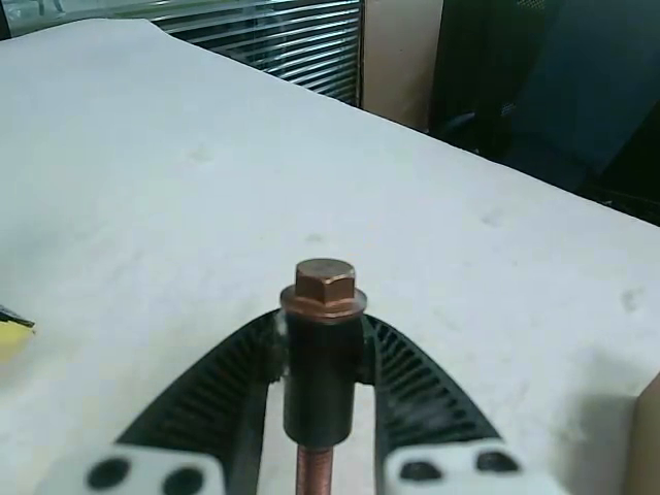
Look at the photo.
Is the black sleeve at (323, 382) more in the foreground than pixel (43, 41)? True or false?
true
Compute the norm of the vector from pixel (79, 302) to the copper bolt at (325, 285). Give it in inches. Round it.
approx. 8 in
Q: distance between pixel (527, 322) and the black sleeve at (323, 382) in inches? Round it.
approx. 8 in
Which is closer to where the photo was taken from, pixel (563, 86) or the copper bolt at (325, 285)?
the copper bolt at (325, 285)
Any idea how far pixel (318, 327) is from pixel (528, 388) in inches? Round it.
approx. 7 in
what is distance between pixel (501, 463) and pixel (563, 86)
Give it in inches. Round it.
approx. 24 in
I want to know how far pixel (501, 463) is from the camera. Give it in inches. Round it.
approx. 3 in
